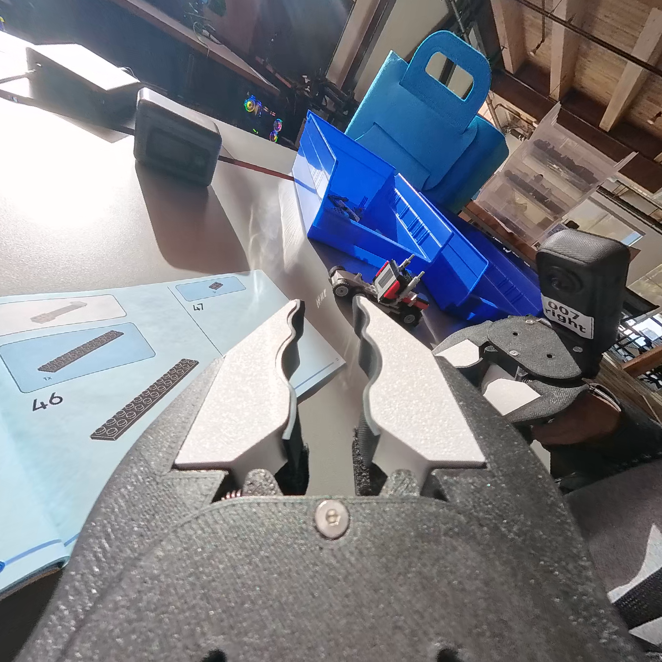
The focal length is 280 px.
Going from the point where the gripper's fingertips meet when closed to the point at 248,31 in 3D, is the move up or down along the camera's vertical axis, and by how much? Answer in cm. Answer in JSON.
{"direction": "up", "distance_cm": 323.7}

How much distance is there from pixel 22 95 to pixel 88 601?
430 millimetres

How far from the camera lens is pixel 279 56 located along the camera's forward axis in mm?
3348

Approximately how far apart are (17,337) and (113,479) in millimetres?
128

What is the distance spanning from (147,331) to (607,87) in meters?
7.98

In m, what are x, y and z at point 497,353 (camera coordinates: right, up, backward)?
(0.137, -0.018, -0.228)

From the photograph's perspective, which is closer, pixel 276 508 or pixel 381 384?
pixel 276 508

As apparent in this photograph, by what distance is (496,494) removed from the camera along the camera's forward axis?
0.188 ft

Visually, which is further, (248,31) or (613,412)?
(248,31)

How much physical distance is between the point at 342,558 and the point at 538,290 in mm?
644

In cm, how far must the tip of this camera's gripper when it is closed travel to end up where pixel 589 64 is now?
771.0

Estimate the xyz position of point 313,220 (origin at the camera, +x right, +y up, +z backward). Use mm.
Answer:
(-24, 150, -377)

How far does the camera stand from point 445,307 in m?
0.46

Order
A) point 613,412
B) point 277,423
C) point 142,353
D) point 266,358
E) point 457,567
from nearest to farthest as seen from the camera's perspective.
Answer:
point 457,567, point 277,423, point 266,358, point 142,353, point 613,412

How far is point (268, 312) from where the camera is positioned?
243mm

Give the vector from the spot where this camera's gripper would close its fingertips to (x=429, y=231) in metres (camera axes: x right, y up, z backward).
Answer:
(0.163, 0.149, -0.306)

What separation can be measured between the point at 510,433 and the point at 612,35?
689.8 centimetres

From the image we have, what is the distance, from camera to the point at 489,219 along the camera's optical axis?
5.018 feet

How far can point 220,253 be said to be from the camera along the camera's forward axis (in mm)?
263

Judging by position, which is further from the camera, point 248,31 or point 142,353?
point 248,31

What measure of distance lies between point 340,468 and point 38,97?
1.464 ft

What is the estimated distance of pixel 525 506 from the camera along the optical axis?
0.06 metres

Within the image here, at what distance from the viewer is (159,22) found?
1.33m

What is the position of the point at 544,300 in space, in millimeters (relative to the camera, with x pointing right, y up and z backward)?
(168, 24, -218)

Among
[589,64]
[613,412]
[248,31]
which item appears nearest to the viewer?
[613,412]

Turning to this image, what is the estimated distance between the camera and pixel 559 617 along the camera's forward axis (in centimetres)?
4.0

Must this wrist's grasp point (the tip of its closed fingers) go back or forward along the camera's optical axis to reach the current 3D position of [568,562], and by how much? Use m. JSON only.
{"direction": "back", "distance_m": 0.104}
